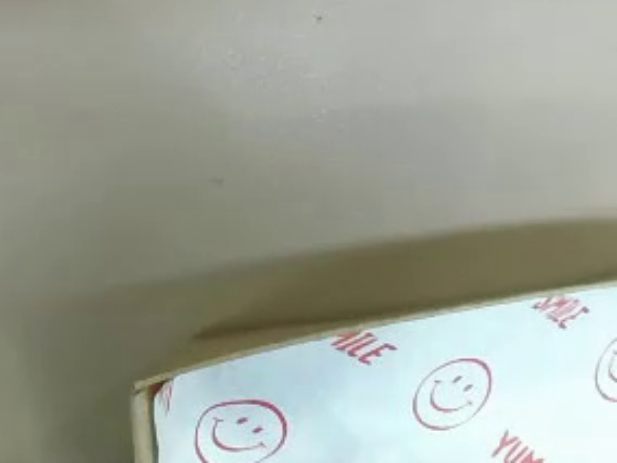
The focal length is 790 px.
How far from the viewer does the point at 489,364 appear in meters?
0.160

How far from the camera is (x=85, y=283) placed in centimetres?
13.6

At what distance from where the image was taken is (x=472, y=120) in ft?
0.477

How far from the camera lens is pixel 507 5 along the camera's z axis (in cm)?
14.1

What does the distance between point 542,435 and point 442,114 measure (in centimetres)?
7.7

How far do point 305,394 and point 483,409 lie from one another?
0.040 metres

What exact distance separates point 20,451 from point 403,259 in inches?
3.27

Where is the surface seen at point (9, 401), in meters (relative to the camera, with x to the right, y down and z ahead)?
(-0.056, 0.032, 0.138)

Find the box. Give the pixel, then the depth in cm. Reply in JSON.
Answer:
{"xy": [470, 448], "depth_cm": 16.5}

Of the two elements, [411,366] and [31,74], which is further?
[411,366]

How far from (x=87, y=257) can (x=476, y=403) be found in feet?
0.281

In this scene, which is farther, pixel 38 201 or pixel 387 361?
pixel 387 361

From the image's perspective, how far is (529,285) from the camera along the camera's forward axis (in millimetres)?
158

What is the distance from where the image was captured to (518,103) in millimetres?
147

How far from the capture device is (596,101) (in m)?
0.151

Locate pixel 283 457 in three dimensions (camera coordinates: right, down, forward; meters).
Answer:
(-0.005, 0.046, 0.154)

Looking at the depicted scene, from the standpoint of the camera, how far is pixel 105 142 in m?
0.131
